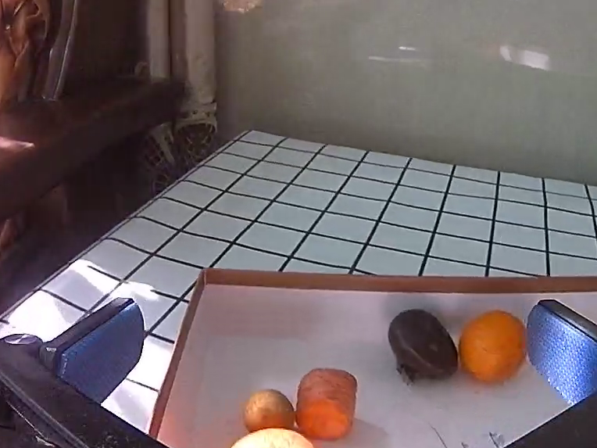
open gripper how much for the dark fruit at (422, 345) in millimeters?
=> 32
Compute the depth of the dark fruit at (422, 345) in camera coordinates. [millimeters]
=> 298
